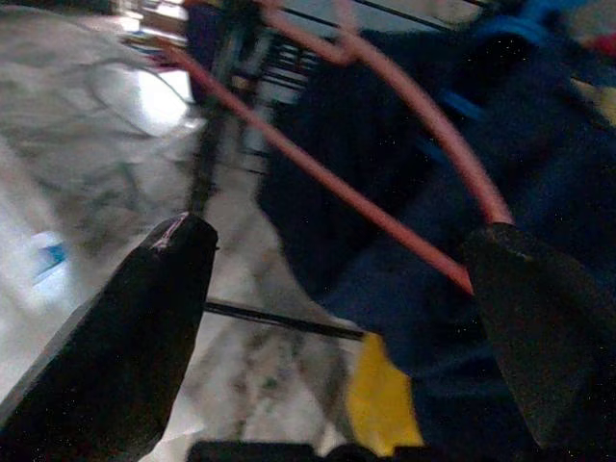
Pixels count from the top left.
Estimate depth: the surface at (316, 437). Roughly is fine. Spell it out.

Seventy-five centimetres.

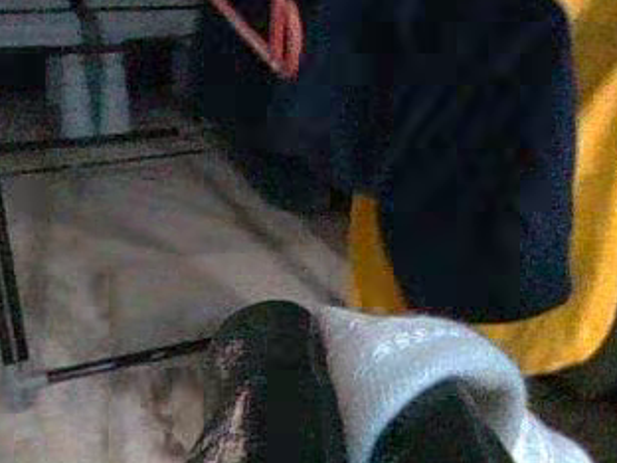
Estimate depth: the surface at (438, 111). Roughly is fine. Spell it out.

Sixty-one centimetres.

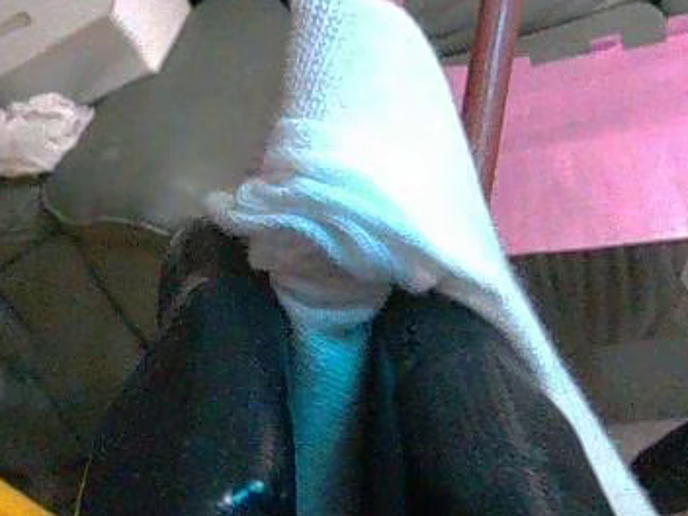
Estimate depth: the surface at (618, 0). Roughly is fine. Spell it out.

One hundred fourteen centimetres.

